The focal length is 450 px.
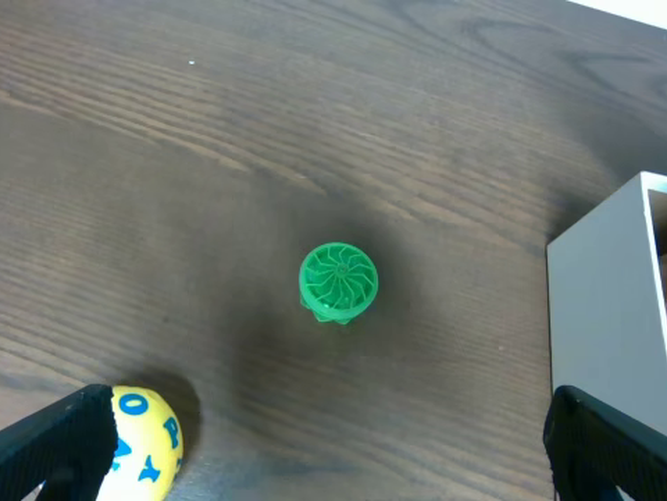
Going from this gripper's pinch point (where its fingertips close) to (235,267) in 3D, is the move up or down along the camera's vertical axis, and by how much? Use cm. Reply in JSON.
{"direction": "up", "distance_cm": 2.2}

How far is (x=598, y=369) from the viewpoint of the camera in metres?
0.266

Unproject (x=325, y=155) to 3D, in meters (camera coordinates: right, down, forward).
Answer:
(-0.006, -0.077, 0.368)

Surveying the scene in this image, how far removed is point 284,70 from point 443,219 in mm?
194

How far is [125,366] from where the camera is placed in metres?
0.273

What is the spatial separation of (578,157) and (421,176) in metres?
0.155

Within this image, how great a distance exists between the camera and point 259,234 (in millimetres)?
327

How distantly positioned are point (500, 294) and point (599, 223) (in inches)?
3.18

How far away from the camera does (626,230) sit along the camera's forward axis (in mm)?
269

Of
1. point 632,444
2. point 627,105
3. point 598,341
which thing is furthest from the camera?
point 627,105

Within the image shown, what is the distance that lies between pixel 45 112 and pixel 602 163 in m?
0.474

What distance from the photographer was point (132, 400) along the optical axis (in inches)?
8.55

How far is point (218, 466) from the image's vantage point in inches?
10.14

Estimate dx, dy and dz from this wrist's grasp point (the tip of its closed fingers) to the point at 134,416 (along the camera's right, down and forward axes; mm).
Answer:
(-92, 45, 115)

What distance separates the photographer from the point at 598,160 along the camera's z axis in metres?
0.411

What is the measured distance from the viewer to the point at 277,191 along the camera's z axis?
346 millimetres

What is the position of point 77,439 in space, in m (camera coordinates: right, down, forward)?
(-0.048, 0.035, 0.082)

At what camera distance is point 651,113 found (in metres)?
0.451

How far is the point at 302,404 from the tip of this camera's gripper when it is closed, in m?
0.196

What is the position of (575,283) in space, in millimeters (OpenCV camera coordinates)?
(165, 22, 309)

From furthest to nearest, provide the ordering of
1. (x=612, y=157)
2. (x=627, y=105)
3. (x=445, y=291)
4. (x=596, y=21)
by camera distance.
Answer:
(x=596, y=21) > (x=627, y=105) > (x=612, y=157) > (x=445, y=291)

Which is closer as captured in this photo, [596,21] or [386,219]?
[386,219]

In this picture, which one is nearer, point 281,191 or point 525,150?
point 281,191

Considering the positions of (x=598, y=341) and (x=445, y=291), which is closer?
(x=598, y=341)

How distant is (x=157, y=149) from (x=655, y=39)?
542mm

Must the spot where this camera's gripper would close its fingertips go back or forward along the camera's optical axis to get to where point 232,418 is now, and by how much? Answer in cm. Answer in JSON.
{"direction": "forward", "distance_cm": 17.5}

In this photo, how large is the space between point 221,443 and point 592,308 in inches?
9.50
